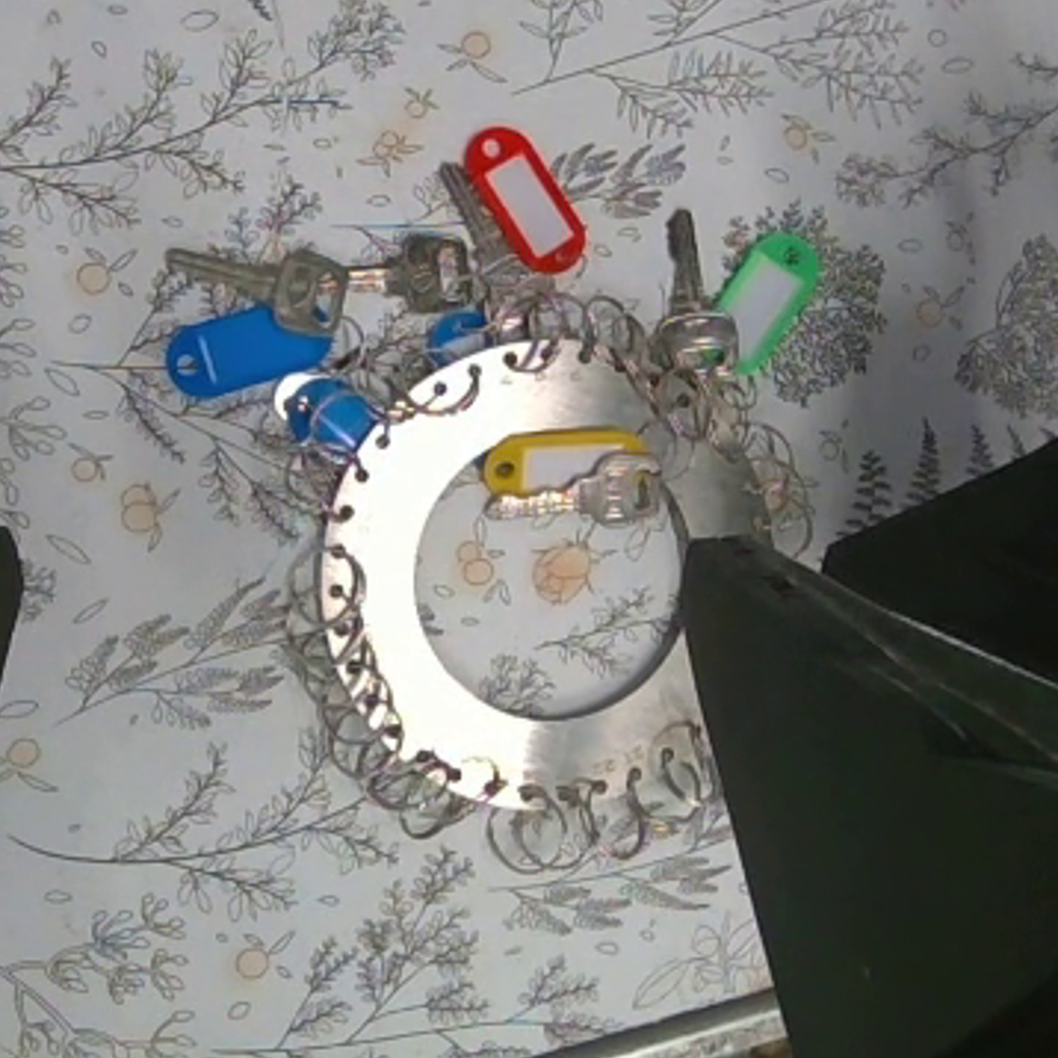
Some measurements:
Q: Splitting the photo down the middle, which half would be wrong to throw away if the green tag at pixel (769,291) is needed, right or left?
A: Right.
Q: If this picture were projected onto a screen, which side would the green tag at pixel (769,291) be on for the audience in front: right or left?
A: Right.
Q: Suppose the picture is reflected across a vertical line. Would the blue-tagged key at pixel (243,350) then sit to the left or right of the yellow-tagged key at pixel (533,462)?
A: Right.
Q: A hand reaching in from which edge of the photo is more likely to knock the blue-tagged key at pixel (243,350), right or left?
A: Left.
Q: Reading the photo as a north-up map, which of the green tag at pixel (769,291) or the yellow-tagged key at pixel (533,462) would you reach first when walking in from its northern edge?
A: The green tag.
